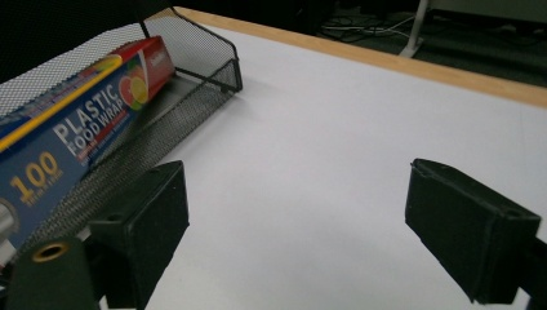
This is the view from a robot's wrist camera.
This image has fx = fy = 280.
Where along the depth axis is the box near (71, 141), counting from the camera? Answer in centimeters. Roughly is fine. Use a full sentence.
Relative to the camera, the box near (71, 141) sits at a depth of 23 centimeters.
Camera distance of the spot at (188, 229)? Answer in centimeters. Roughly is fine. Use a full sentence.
The camera is separated from the spot at (188, 229) by 26 centimeters.
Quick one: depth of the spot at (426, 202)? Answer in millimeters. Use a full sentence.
The distance between the lens and the spot at (426, 202) is 88 millimeters.
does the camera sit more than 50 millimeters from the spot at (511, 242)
yes
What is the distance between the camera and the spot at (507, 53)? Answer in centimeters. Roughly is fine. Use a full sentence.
The spot at (507, 53) lies at roughly 159 centimeters from the camera.
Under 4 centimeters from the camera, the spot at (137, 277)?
no
